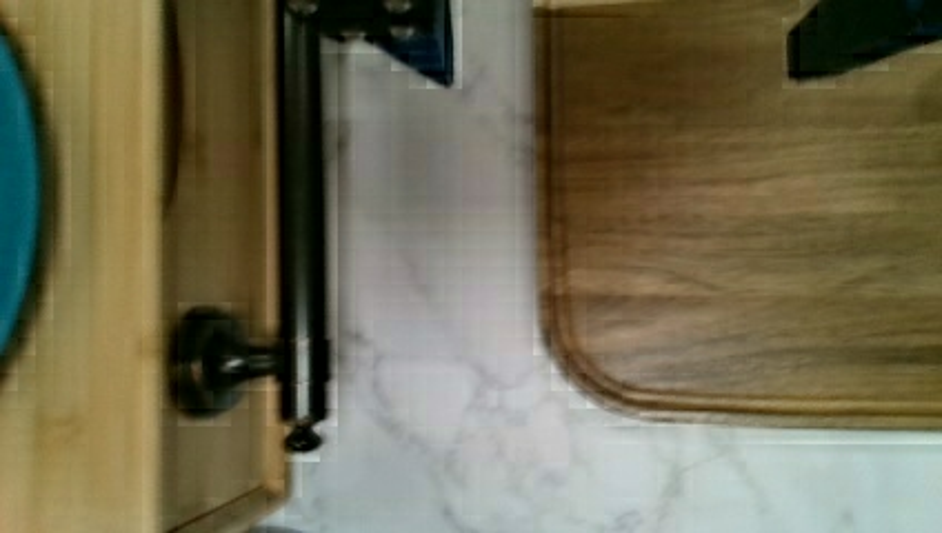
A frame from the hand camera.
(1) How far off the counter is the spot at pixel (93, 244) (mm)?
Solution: 133 mm
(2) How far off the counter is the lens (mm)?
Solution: 378 mm
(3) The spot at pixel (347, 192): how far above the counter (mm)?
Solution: 0 mm
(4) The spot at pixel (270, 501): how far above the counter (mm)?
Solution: 31 mm
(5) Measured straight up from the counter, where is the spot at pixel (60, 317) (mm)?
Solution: 134 mm
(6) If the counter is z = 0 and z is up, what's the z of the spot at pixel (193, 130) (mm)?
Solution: 94 mm
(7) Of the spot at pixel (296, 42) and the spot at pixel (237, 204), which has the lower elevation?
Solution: the spot at pixel (237, 204)
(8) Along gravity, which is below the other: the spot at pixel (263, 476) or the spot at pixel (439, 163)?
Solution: the spot at pixel (439, 163)
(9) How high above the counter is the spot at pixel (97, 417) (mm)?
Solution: 133 mm
